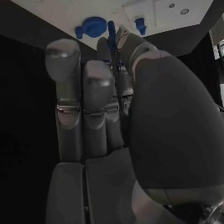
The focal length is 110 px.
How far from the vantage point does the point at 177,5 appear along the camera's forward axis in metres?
0.17

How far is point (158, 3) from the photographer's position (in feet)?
0.55

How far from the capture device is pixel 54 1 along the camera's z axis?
0.15 metres

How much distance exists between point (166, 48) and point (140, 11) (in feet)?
1.08

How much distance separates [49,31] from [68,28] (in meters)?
0.05

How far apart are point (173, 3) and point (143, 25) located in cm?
8.4

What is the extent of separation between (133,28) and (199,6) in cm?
18.7

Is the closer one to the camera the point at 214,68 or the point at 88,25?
the point at 88,25

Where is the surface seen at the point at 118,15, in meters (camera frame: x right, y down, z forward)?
(0.007, -0.172, 0.215)

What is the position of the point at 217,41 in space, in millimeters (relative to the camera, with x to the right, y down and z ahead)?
(1277, -645, 831)

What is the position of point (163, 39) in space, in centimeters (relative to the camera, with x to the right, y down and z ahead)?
(19.2, -22.0, 35.2)

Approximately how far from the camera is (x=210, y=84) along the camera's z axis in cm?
103.7

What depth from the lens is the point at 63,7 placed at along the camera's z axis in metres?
0.17

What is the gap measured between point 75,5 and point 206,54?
156.0 centimetres

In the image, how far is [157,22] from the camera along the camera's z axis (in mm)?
239

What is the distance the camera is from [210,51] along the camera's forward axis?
0.96 metres

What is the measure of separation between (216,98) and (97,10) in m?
1.61

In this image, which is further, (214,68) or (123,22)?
(214,68)

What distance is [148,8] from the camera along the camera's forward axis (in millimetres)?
190

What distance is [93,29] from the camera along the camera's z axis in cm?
22.7
